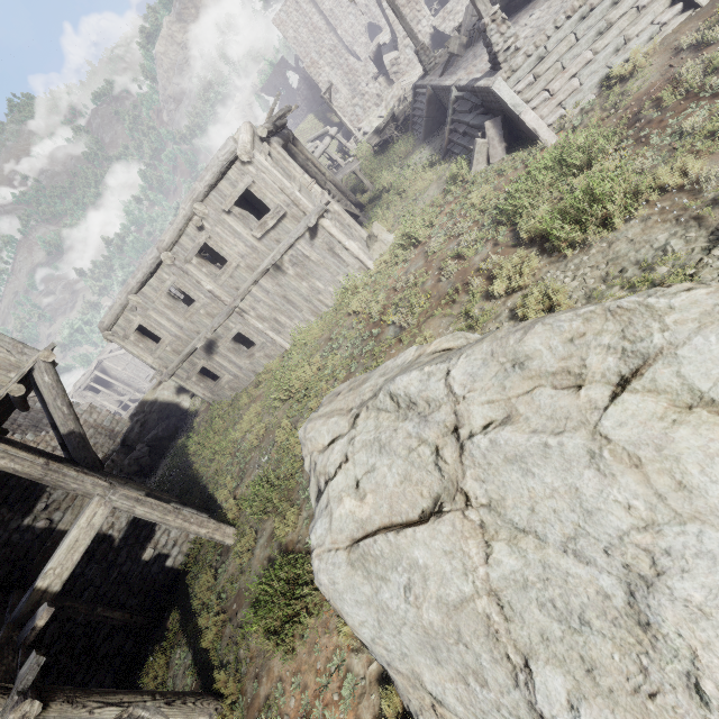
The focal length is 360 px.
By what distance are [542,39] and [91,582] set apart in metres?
17.6

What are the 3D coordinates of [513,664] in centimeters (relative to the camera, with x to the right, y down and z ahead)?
(117, 232, 273)

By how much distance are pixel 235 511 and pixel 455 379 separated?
8.32 metres

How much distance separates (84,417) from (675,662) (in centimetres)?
2917

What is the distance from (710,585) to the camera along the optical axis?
2020mm

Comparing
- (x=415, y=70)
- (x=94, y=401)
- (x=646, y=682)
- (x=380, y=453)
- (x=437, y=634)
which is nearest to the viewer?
(x=646, y=682)

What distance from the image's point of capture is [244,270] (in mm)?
12445

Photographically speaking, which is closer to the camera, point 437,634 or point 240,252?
point 437,634

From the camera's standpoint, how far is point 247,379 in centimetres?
1523

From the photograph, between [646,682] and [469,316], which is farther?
[469,316]

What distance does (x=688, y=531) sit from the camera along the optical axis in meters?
2.15

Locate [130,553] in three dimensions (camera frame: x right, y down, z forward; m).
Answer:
(-5.96, 5.05, 9.38)

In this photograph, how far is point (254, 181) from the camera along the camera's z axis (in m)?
10.8

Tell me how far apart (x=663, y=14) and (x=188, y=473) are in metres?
19.2

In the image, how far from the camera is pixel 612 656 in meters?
2.31

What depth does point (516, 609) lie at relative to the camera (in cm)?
280

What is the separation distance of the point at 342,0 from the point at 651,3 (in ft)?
157

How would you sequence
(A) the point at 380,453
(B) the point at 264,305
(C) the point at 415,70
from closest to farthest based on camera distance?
1. (A) the point at 380,453
2. (B) the point at 264,305
3. (C) the point at 415,70

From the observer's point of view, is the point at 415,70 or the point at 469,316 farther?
the point at 415,70

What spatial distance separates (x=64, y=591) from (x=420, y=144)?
20913 millimetres

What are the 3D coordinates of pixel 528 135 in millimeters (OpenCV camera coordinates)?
(4582, -6074, 9742)

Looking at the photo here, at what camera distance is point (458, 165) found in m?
11.0

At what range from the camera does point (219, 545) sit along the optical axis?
366 inches
